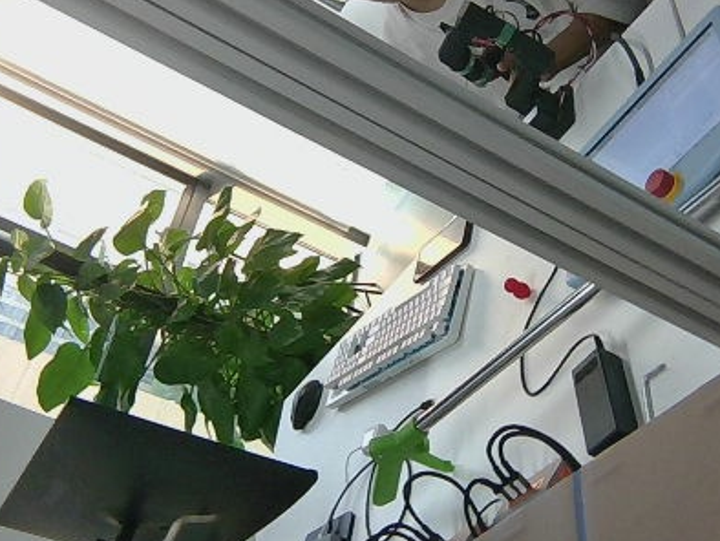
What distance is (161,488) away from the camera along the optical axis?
1.125 metres

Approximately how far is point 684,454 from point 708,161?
312 millimetres

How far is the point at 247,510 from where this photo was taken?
1.152 m

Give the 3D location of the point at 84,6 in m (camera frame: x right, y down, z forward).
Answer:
(-0.133, -0.128, 0.414)

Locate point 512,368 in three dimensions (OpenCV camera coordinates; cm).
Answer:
(18.4, 11.8, 102.0)

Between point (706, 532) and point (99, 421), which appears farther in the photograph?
point (99, 421)

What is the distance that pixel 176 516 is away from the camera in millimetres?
1179

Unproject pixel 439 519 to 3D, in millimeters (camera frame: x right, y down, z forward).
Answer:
(94, 293, 1011)

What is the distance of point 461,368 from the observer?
1.153 meters

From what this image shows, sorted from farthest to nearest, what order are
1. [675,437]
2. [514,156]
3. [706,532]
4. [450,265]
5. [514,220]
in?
[450,265], [675,437], [706,532], [514,220], [514,156]

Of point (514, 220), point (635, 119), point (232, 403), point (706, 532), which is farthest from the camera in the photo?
point (232, 403)

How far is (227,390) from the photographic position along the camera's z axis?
119.92 inches

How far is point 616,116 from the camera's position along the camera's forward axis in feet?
3.243

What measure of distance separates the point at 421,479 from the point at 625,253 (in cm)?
67.2

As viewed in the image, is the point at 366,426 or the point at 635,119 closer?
the point at 635,119

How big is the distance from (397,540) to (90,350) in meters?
2.151

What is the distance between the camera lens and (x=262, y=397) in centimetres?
298.5

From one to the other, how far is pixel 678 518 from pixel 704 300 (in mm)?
170

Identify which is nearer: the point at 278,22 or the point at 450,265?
the point at 278,22

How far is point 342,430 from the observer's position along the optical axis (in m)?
1.466

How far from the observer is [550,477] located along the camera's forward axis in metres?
0.819

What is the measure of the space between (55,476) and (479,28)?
80.8 cm

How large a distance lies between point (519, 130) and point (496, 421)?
0.605 meters
